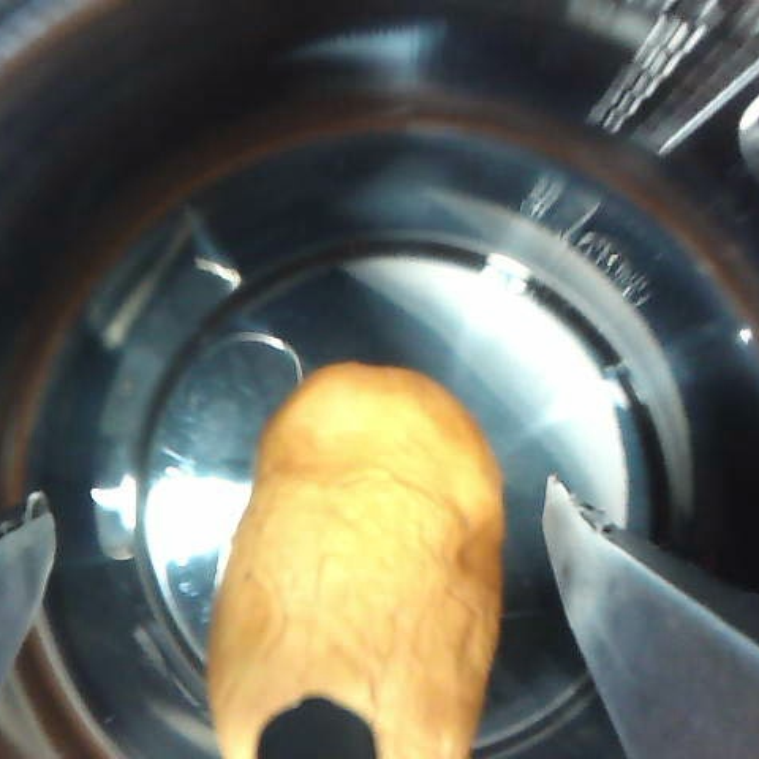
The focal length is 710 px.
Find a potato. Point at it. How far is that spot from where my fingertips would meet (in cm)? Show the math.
Where the fingertips would meet: pixel (304, 515), depth ≈ 13.4 cm
Potato: pixel (358, 601), depth ≈ 10.8 cm
Forward = object depth − fingertip depth = 10.8 − 13.4 = -2.6 cm
Right of the fingertips ≈ 0.8 cm
Down from the fingertips ≈ 0.8 cm
Total distance = √(forward² + right² + down²) = √((-2.6)² + 0.8² + 0.8²) = 2.8 cm
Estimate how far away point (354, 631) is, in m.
0.105
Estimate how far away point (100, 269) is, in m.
0.169
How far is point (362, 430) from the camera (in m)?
0.123
